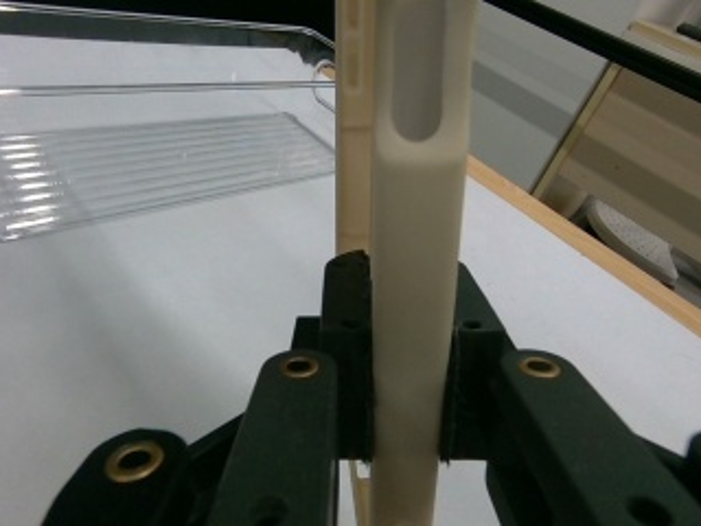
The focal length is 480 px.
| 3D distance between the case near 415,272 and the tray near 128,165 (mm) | 280 |
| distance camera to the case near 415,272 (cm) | 5.8 |
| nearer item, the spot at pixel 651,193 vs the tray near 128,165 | tray near 128,165 |
